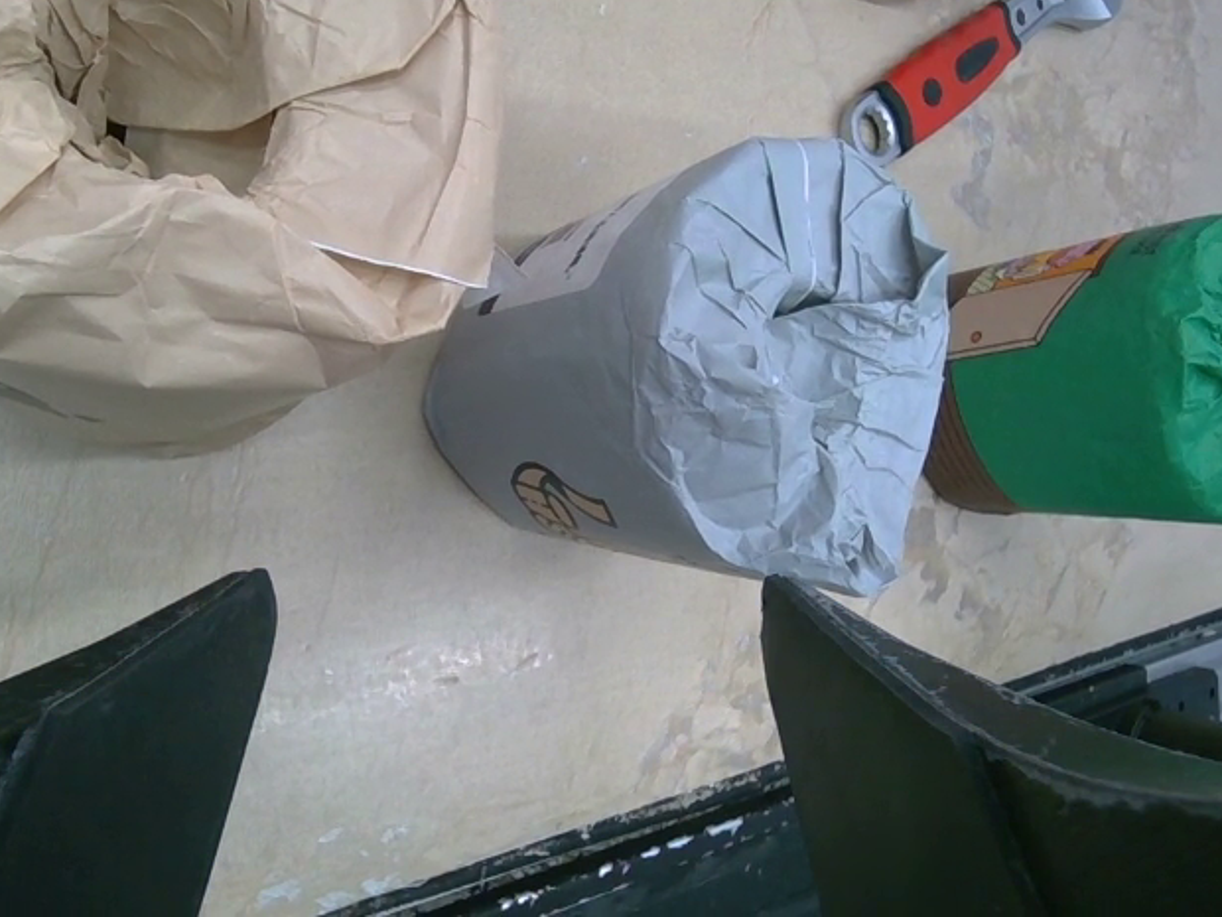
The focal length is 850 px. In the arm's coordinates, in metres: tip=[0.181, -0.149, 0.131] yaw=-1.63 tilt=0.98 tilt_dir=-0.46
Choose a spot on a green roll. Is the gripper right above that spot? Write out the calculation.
Green roll: pixel (1122, 330)
Spot straight below the gripper: (317, 537)
Offset right in the picture ≈ 0.259 m
Offset up in the picture ≈ 0.073 m
Picture right, in the arm's axes = (cos(yaw), sin(yaw)) = (cos(-1.63), sin(-1.63)) = (-0.059, -0.998)
Picture up, in the arm's axes = (-sin(yaw), cos(yaw)) = (0.998, -0.059)
Move = offset right × picture right + offset up × picture up = 0.259 × (-0.059, -0.998) + 0.073 × (0.998, -0.059) = (0.058, -0.263) m
Goal = tip + move = (0.181, -0.149) + (0.058, -0.263) = (0.239, -0.412) m
Distance to move = √(0.058² + (-0.263)²) = 0.269 m
Lined up (within 0.02 m)? 0.269 ≥ 0.02, so no
